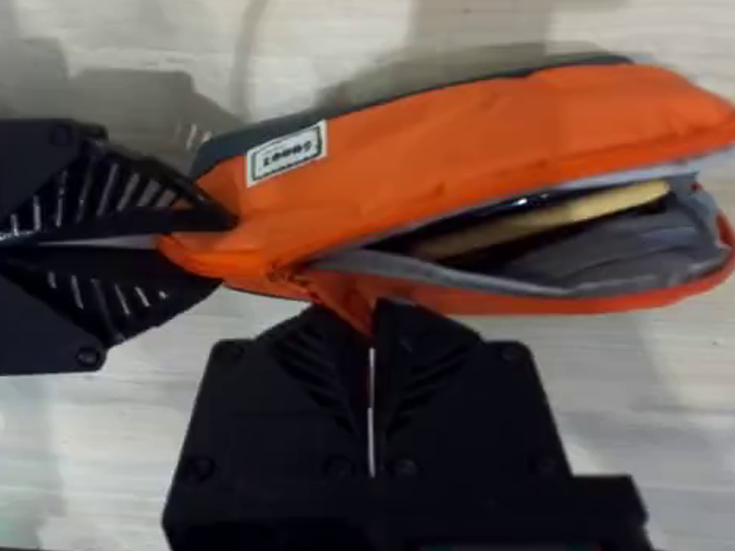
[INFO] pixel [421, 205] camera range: 20 cm
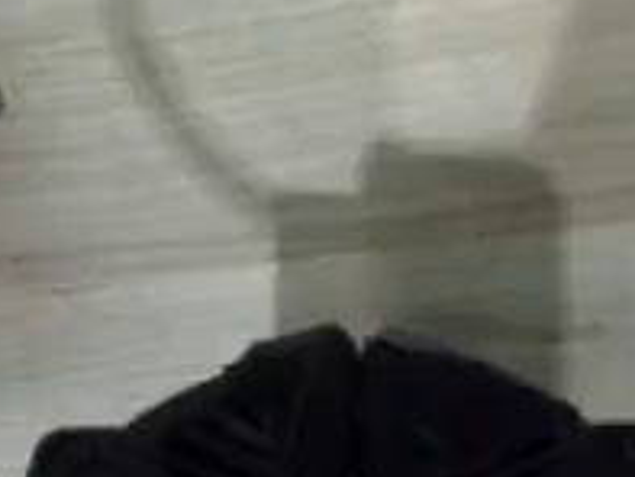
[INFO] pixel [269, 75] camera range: 20 cm
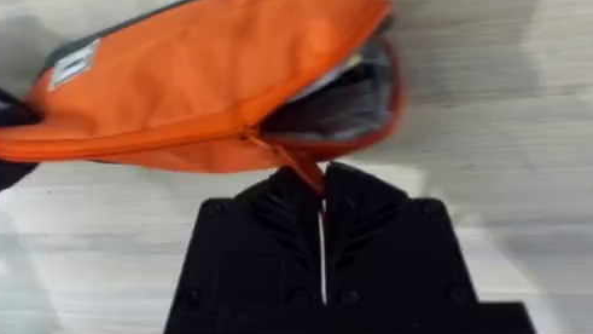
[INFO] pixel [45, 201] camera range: 38 cm
